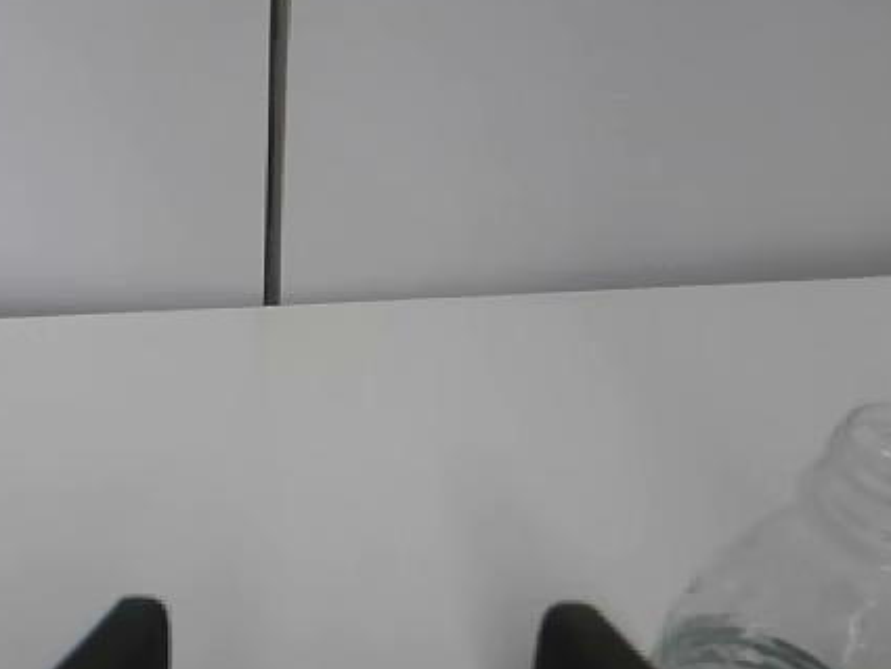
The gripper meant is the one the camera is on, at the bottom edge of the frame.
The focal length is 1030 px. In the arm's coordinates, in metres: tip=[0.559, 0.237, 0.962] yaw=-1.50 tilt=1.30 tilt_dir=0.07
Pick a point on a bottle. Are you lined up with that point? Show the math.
Bottle: at (837, 640)
Spot straight below the gripper: below the picture
Error right in the picture ≈ 0.101 m
Error up in the picture ≈ 0.062 m
Picture right, in the arm's axes = (cos(yaw), sin(yaw)) = (cos(-1.50), sin(-1.50)) = (0.071, -0.997)
Picture up, in the arm's axes = (-sin(yaw), cos(yaw)) = (0.997, 0.071)
Move = error right · picture right + error up · picture up = 0.101 · (0.071, -0.997) + 0.062 · (0.997, 0.071) = (0.069, -0.096) m
New position = tip + move = (0.559, 0.237) + (0.069, -0.096) = (0.628, 0.141) m
Distance to move = √(0.069² + (-0.096)²) = 0.118 m
Lined up (within 0.02 m)? 0.118 ≥ 0.02, so no
